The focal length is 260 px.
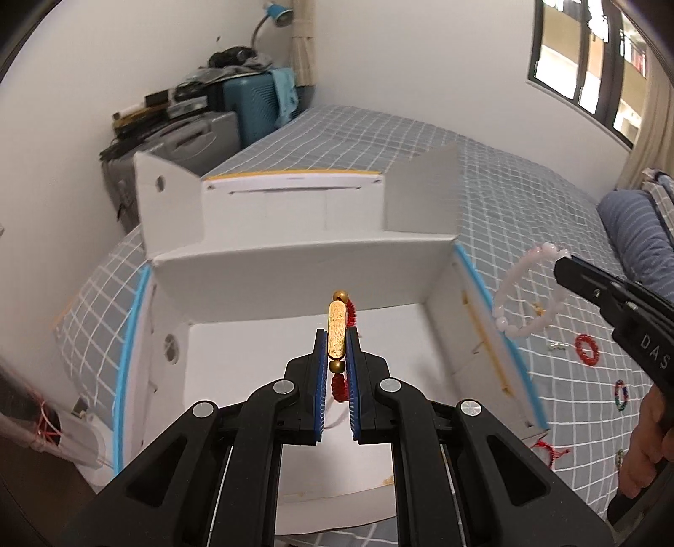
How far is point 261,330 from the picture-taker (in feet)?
1.012

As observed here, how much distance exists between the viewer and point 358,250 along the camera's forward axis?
258 mm

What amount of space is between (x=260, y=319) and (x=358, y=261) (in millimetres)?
146

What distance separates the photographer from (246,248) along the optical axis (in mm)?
231

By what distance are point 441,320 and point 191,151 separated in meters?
0.766

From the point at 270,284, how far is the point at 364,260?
103 mm

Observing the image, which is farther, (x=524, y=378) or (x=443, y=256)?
(x=443, y=256)

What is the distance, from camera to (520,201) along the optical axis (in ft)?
2.258

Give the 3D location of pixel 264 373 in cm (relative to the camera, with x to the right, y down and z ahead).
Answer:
(-8.0, 11.1, 27.2)

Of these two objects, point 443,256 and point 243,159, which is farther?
point 243,159

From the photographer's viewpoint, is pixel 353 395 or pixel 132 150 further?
pixel 132 150

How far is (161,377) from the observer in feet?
0.664

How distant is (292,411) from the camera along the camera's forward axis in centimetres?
7.1

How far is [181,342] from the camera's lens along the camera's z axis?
26.7 cm

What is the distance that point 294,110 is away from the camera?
0.981 metres

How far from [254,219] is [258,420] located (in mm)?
422

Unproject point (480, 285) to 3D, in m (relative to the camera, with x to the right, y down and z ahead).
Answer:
(0.147, 0.010, 0.234)

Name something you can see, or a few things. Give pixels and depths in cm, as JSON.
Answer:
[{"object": "open white box", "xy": [261, 277], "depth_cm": 26.1}, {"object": "gold bar", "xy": [338, 332], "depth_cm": 12.0}]
